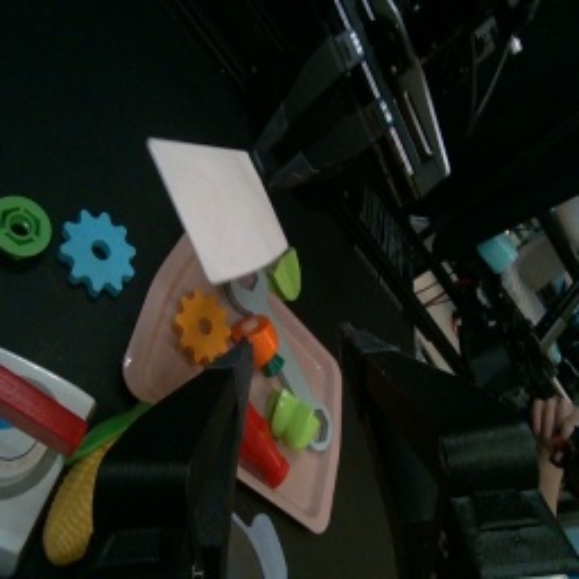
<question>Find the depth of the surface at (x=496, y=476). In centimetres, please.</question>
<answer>7.2 centimetres.</answer>
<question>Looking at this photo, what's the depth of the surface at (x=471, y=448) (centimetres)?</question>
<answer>7.2 centimetres.</answer>
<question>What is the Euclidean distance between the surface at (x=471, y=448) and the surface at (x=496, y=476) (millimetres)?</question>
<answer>6 millimetres.</answer>
